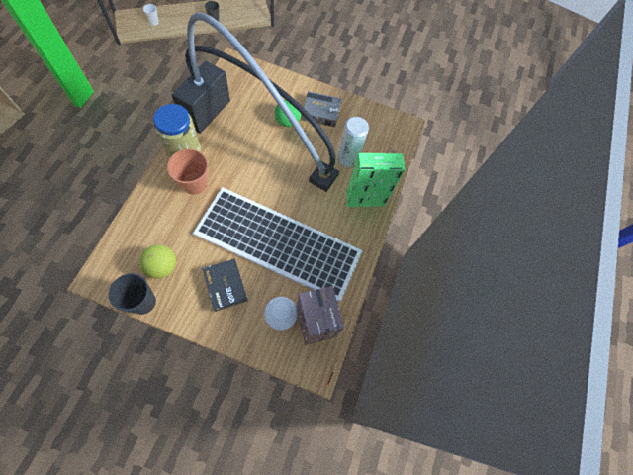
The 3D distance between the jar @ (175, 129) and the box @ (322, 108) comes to 0.4 m.
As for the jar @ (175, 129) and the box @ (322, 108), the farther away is the box.
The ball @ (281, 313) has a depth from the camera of 0.8 m.
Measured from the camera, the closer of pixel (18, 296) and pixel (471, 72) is pixel (18, 296).
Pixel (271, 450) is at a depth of 1.6 m.
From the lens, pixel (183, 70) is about 2.2 m away.
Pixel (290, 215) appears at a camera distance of 0.9 m.
